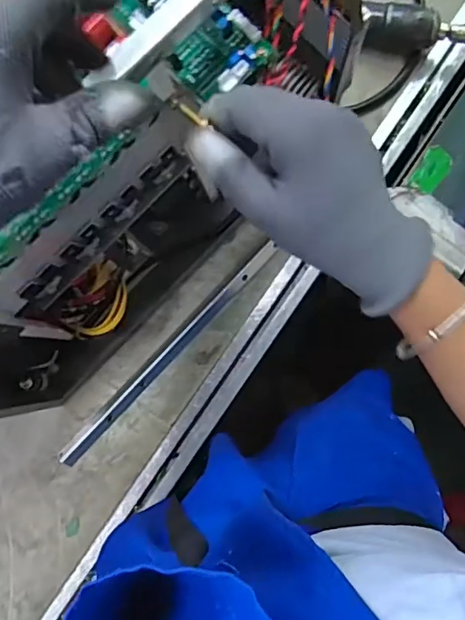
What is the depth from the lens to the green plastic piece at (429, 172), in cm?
60.1
